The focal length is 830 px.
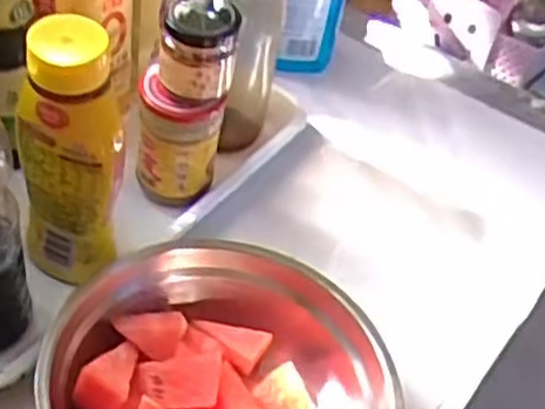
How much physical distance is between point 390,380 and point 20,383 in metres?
0.25

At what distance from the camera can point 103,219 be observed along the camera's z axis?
1.986 feet

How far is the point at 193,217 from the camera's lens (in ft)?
2.25

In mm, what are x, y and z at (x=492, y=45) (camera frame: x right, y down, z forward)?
(225, -164, 890)

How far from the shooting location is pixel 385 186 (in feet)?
2.60

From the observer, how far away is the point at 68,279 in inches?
25.42

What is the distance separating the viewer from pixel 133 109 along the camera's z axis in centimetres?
79.3

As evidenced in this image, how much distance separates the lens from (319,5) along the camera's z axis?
808 millimetres

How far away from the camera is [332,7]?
2.695ft

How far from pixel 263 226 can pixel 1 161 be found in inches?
10.50

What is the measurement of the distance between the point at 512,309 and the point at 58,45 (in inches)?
19.04

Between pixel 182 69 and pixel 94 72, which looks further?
pixel 182 69

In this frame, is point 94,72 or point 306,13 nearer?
point 94,72

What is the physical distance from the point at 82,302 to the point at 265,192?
0.21 meters

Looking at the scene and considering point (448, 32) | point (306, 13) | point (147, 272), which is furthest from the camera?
point (448, 32)

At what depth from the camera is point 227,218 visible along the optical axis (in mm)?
701

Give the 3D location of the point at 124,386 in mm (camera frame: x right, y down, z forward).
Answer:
(-98, 121, 546)

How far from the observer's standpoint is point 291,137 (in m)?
0.78

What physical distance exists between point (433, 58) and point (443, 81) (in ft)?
0.12

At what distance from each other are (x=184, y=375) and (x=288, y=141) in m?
0.29

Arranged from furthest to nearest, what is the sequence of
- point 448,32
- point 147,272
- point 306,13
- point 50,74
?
1. point 448,32
2. point 306,13
3. point 147,272
4. point 50,74

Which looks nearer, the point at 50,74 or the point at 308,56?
the point at 50,74

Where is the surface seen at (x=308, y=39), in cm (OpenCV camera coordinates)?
(3.5, -16.3, 83.4)
